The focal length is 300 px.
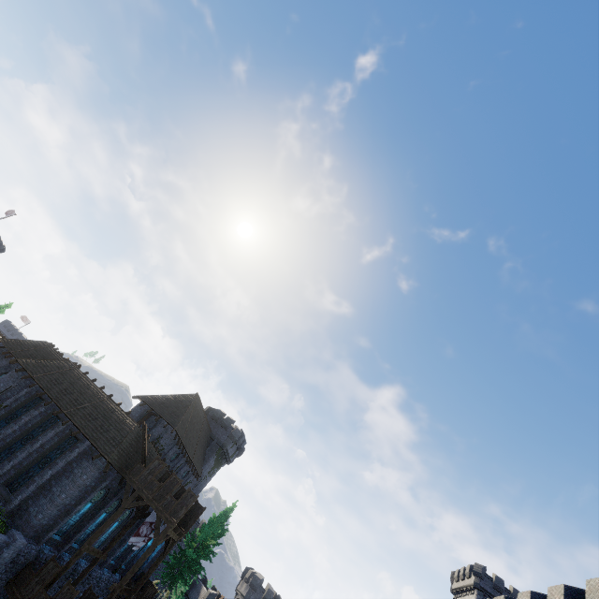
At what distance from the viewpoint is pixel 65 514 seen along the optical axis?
872 inches

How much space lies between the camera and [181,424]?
35.6m

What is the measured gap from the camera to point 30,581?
19516 millimetres

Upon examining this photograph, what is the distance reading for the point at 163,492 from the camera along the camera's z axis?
23484 millimetres

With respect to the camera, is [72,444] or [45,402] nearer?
[72,444]

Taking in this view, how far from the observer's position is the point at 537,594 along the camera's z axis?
16719mm

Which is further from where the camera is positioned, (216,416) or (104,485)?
(216,416)

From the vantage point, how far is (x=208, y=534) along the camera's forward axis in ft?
129

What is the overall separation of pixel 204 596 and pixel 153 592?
22.9 m

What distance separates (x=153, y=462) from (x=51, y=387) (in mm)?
12247

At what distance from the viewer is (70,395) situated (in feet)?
90.4

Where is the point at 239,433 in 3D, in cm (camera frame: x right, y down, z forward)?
(-982, 2185, 4872)

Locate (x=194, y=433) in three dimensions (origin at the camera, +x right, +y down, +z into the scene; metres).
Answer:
(-14.23, 18.15, 40.47)

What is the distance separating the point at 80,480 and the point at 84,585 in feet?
42.8

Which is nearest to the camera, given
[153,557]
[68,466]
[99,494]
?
[68,466]

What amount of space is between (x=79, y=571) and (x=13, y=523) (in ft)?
30.7

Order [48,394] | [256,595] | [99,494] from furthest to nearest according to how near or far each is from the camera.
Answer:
[256,595] → [48,394] → [99,494]

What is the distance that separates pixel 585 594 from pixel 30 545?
32.8 m

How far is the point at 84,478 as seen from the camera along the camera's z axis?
2250cm

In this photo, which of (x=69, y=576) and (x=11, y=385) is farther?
(x=11, y=385)

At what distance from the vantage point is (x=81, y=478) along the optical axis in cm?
2236

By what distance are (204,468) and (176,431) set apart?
49.6 ft

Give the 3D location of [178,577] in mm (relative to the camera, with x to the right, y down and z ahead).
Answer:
(-14898, 34224, 36812)
